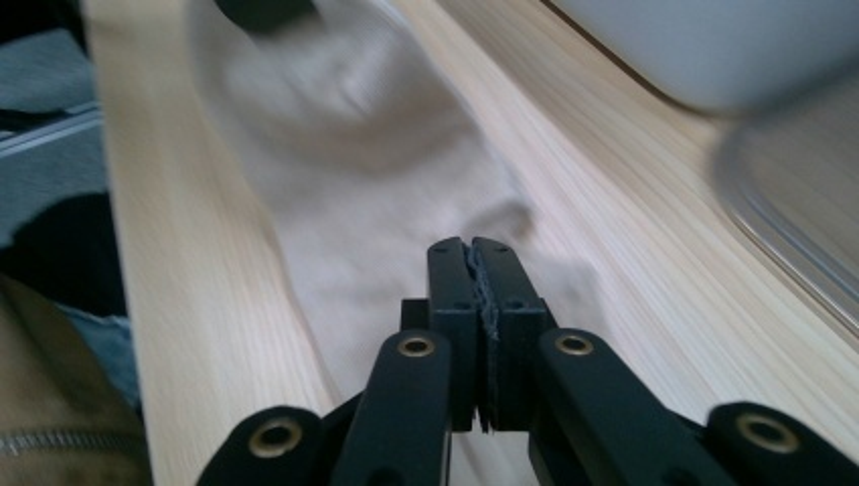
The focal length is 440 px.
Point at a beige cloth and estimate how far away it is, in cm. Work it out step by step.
Pixel: (379, 177)
Edge pixels: (263, 201), (466, 109)
Size in pixels = √((466 − 263)² + (201 − 109)²) = 223 px
Real size ≈ 9.2 cm
Depth = focal length × real size / size in pixels = 440 × 9.2 / 223 = 18.2 cm
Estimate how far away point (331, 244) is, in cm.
16.3
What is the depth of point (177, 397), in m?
0.14
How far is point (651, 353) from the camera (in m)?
0.14
